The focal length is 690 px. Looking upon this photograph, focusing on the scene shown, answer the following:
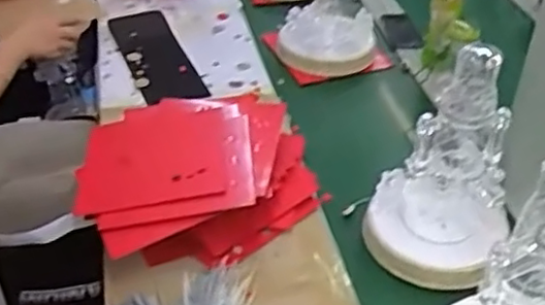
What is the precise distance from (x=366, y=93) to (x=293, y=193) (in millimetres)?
449

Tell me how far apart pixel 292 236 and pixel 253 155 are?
0.141 metres

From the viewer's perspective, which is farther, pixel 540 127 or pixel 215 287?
pixel 540 127

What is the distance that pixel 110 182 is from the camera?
3.480 ft

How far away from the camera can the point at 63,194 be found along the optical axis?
128.8cm

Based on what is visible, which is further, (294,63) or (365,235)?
(294,63)

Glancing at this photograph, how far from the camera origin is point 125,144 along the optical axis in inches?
43.81

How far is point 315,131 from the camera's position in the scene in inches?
56.69

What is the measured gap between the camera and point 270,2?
1725 millimetres

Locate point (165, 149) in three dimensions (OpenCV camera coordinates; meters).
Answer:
(-0.169, -0.004, 1.095)

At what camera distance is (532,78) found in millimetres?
1033

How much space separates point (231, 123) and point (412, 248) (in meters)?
0.341

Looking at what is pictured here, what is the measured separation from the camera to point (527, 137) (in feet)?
3.580

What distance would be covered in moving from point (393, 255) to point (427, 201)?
114 millimetres

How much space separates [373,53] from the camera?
1.455m

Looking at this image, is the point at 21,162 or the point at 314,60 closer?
the point at 21,162

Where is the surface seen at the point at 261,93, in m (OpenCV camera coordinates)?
(-0.022, -0.119, 1.376)

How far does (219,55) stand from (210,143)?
485 mm

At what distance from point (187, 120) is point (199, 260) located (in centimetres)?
25.9

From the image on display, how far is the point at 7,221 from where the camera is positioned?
1265mm

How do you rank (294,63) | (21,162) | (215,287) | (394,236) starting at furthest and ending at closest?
1. (294,63)
2. (21,162)
3. (394,236)
4. (215,287)

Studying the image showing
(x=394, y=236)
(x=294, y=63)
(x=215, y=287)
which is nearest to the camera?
(x=215, y=287)

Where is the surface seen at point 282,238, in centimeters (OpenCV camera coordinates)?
(1.5, 13.0, 104.9)
